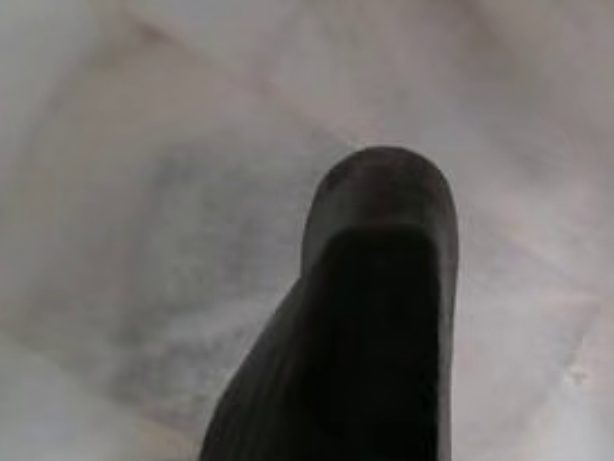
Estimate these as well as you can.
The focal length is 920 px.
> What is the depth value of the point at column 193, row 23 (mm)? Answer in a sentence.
Measured from the camera, the point at column 193, row 23 is 699 millimeters away.
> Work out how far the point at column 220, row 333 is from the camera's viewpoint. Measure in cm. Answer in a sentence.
The distance from the camera to the point at column 220, row 333 is 68.9 centimeters.
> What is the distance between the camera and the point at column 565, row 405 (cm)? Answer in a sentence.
Measured from the camera, the point at column 565, row 405 is 68.0 centimeters away.
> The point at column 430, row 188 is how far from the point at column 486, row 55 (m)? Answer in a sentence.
The estimated distance from the point at column 430, row 188 to the point at column 486, row 55 is 0.622 meters.
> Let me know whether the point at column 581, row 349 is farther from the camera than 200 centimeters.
no
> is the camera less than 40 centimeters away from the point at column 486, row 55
no
